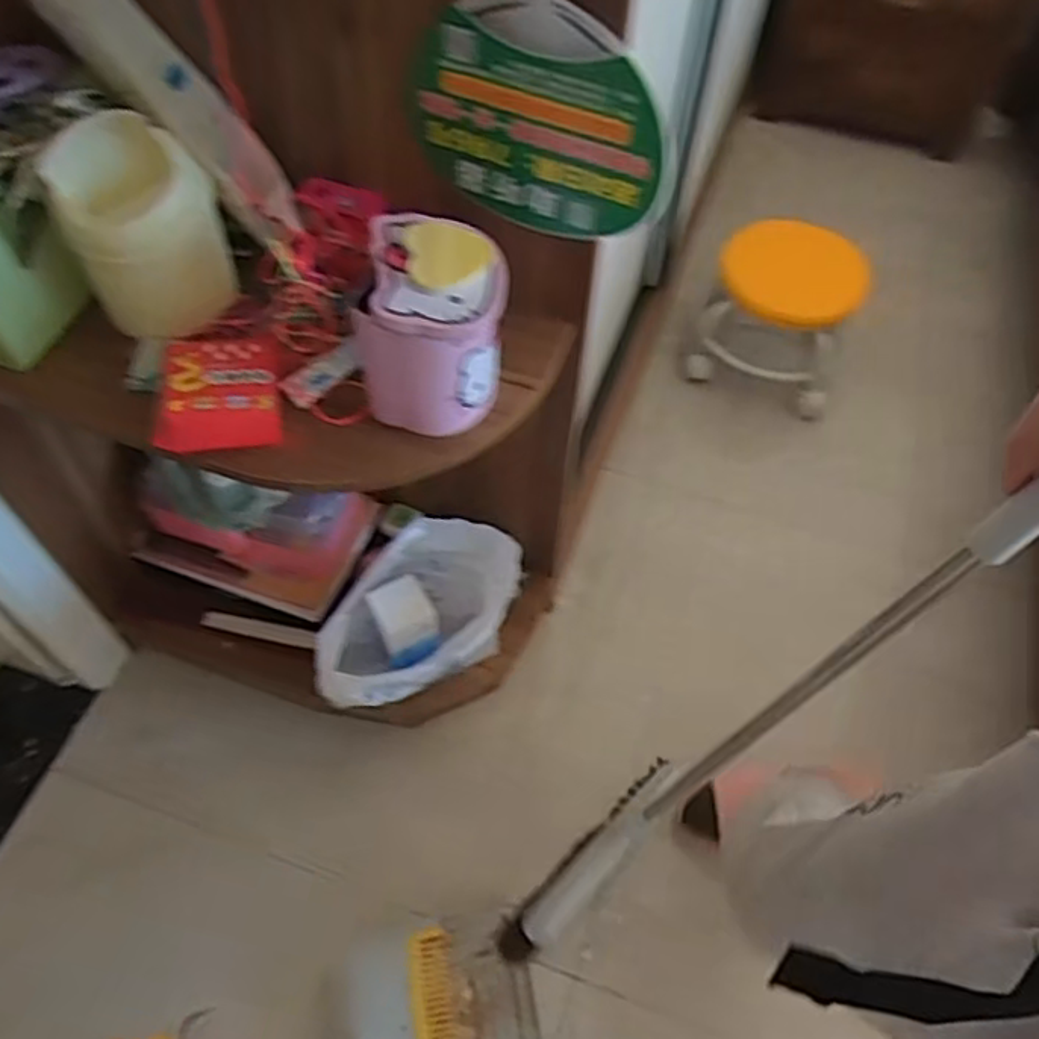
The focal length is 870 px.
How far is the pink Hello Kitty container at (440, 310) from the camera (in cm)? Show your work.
Edge pixels: (428, 214), (428, 437)
Actual size ≈ 19.4 cm
Size in the image = 437 − 214 = 223 px
Depth = focal length × actual size ÷ size in the image = 870 × 19.4 ÷ 223 = 75.7 cm
